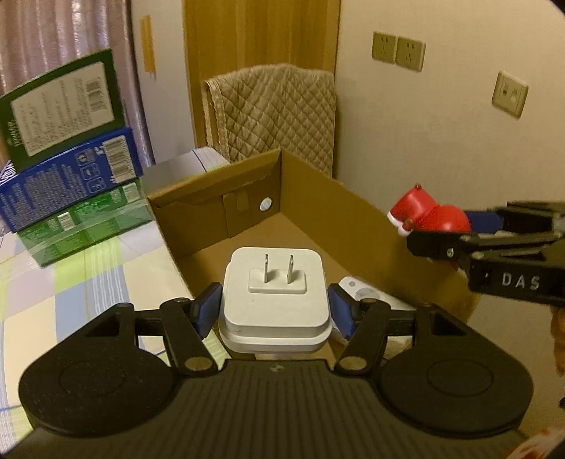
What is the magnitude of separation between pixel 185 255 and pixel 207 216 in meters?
0.074

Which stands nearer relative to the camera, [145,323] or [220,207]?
[145,323]

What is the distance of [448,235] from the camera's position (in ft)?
0.457

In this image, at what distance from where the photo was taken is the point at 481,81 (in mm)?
419

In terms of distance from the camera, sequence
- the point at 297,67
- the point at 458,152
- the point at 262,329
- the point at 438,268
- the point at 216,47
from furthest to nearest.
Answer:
the point at 297,67 > the point at 458,152 > the point at 216,47 > the point at 438,268 > the point at 262,329

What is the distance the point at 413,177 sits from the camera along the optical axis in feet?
2.367

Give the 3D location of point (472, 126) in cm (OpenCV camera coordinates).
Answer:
(49.6, -24.8, 49.6)

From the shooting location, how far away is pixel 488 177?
51.3cm

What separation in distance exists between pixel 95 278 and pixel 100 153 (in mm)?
200

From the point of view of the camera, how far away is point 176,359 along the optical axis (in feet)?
0.199

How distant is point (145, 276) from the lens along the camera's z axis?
14.43 inches

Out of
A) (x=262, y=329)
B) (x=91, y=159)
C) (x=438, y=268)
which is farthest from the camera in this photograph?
(x=91, y=159)

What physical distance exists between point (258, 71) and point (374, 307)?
64.8 centimetres

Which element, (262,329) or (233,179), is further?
(233,179)

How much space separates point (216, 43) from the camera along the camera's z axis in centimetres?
50.5

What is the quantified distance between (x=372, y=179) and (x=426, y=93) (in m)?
0.368

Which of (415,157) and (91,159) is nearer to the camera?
(91,159)

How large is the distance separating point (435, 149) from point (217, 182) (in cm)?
60.9

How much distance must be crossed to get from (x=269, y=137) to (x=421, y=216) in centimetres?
57.9

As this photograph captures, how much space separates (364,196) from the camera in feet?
3.023

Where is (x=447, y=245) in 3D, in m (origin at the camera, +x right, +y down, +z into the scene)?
(0.108, 0.013, 0.141)

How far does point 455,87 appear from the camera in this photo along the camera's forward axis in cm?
48.7

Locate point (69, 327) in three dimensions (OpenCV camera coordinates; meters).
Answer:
(-0.312, 0.155, 0.283)
